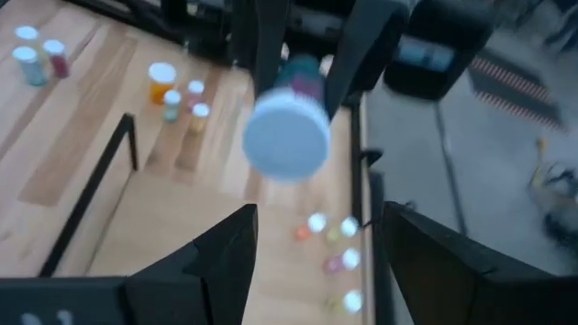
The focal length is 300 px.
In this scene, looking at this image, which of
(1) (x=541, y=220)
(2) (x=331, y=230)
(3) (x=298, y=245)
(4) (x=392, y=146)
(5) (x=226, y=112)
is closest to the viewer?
(3) (x=298, y=245)

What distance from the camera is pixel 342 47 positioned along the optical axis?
141mm

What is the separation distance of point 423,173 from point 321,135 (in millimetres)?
2206

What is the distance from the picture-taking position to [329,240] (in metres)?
0.513

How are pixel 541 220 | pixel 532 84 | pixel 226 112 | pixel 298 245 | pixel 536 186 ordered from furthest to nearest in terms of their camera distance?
pixel 532 84, pixel 536 186, pixel 541 220, pixel 226 112, pixel 298 245

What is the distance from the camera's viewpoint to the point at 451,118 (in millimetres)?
2564

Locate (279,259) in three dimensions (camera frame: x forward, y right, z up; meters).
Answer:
(0.470, -0.015, -0.153)

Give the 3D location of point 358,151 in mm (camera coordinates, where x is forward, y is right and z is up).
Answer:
(683, 160, 26)

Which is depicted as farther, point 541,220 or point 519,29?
point 519,29

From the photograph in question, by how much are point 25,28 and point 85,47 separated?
0.101 metres

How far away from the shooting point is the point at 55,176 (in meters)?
0.445

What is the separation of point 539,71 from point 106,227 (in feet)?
17.133

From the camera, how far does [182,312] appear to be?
53 millimetres

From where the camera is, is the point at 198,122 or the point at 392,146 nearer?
the point at 198,122

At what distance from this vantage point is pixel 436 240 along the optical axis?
72mm

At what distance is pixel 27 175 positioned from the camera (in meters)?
0.431

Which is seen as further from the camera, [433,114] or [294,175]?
[433,114]

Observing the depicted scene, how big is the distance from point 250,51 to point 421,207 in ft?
6.536

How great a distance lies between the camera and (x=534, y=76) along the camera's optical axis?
149.25 inches

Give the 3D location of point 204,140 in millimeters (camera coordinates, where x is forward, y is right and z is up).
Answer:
(567, -160, 42)

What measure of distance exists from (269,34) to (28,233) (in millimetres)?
457

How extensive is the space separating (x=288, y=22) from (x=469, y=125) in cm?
295.9

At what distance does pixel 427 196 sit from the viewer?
78.18 inches
